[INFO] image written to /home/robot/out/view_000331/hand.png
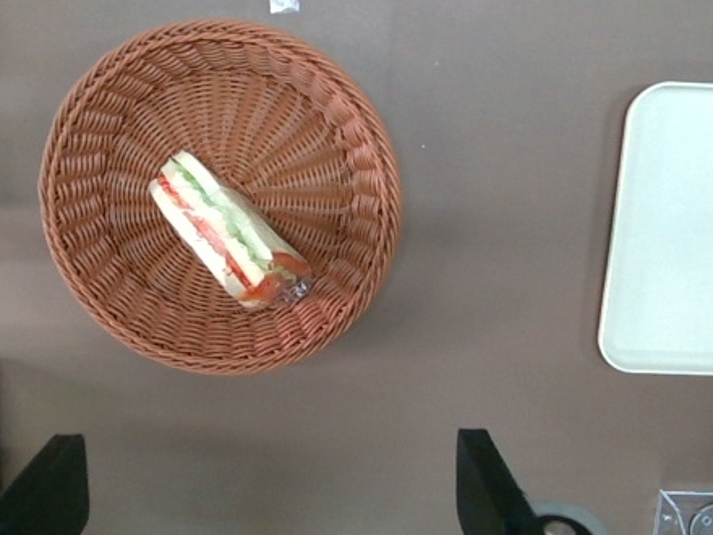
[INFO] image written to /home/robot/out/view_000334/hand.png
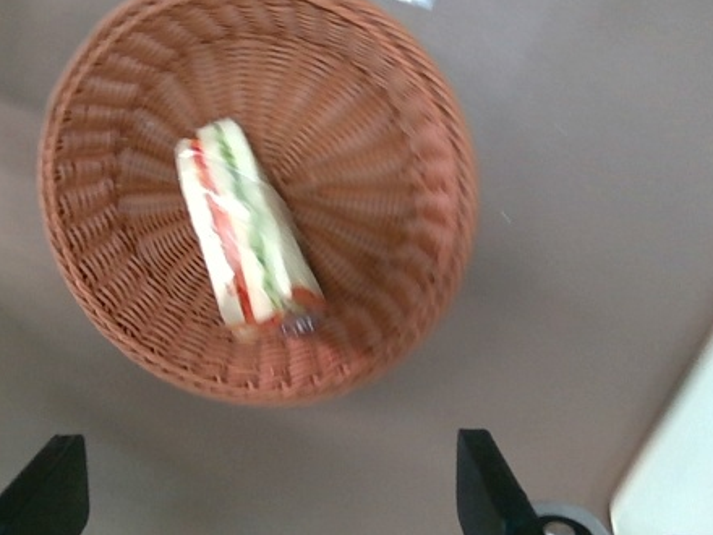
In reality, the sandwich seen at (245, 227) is 0.06 m wide.
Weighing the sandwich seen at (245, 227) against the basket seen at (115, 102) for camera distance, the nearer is the sandwich.
